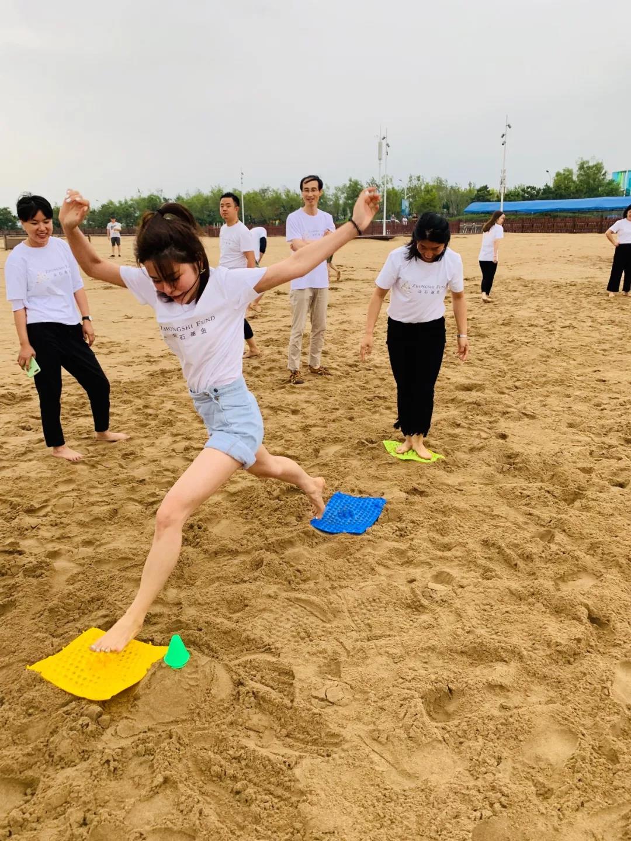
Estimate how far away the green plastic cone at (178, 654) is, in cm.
246.3
